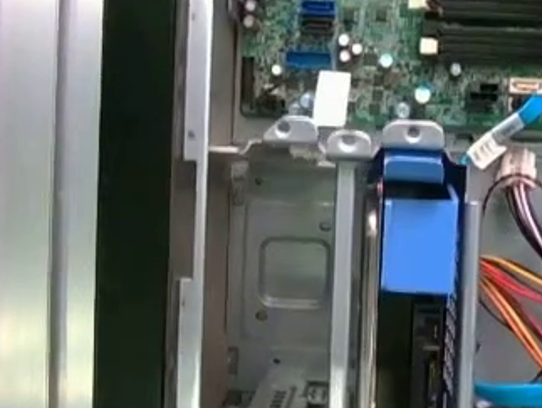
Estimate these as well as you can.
Is the disk at pixel (416,244) farther from the camera than the surface at (492,271)? Answer: No.
In terms of distance from the camera, does the surface at (442,266) exceed the surface at (67,121)? Answer: No.
Can you tell if the surface at (418,249) is more than 35 centimetres away from the camera? Answer: No.
What is the direct line distance between the surface at (492,271) and the disk at pixel (416,244)? Give it in centimeters. Digits only. Answer: 10.6
